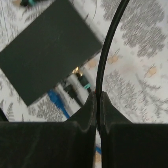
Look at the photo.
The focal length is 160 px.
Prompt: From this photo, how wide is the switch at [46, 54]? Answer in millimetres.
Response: 99 millimetres

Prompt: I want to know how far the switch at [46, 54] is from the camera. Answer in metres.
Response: 0.236 metres

